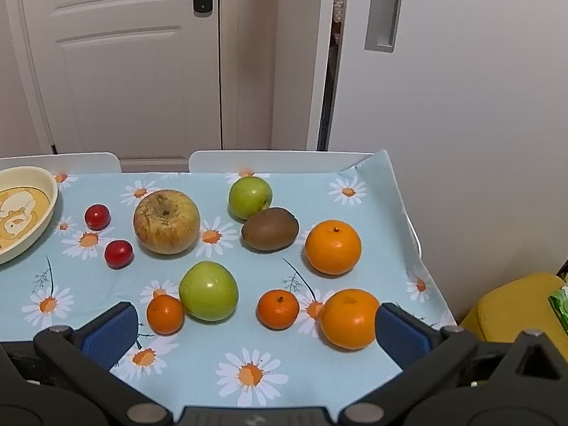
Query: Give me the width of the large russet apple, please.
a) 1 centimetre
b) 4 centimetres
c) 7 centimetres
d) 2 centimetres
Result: c)
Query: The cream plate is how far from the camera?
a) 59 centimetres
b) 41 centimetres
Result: b)
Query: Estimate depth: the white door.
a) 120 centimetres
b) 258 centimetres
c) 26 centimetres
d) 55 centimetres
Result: a)
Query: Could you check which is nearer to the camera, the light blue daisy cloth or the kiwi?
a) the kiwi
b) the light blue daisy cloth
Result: b)
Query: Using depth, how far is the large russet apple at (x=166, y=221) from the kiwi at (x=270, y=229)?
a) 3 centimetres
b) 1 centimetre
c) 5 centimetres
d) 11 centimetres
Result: d)
